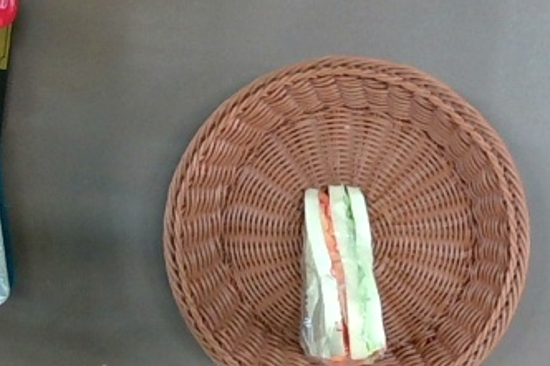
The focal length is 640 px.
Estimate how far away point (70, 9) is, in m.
0.554
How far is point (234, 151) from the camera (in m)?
0.540
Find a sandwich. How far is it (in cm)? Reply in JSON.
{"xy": [343, 275], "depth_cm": 48.1}
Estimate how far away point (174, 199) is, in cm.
51.9
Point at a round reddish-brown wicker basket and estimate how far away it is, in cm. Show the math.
Pixel: (221, 179)
Edge pixels: (163, 237), (529, 237)
Size in pixels = 529 - 163 = 366 px
Real size ≈ 29.3 cm
Depth = focal length × real size / size in pixels = 640 × 29.3 / 366 = 51.2 cm
